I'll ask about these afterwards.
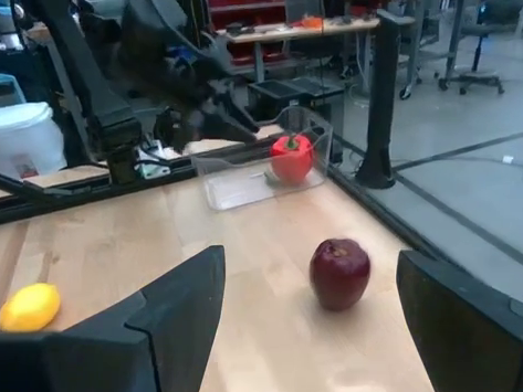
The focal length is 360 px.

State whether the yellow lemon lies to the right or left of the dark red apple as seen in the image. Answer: left
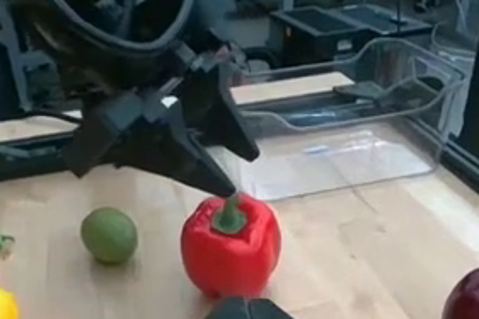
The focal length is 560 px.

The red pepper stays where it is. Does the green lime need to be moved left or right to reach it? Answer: right
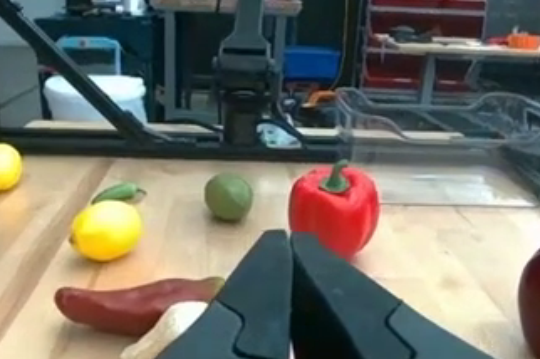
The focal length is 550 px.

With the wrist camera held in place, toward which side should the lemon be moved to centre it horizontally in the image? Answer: right
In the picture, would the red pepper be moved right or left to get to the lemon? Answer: left
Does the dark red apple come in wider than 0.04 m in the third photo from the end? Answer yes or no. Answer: yes
